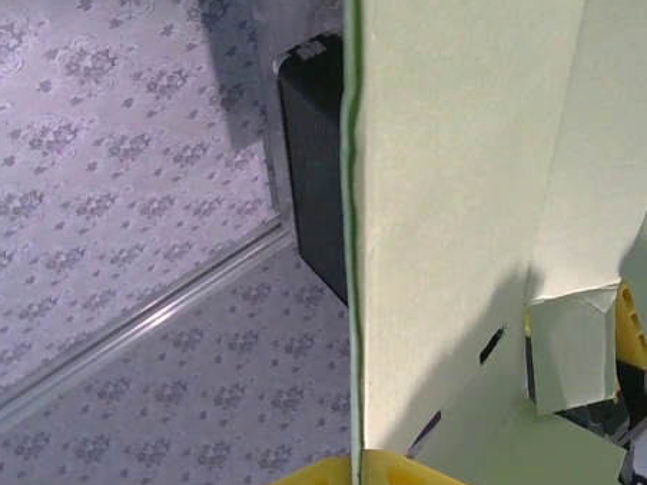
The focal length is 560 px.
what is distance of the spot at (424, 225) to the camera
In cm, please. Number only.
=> 9.5
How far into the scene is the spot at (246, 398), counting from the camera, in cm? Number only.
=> 83.1
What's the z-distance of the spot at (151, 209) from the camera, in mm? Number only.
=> 746
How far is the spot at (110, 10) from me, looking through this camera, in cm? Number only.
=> 52.7
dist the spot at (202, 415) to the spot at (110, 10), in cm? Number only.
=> 55.1
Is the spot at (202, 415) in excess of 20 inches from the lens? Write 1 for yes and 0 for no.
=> 1
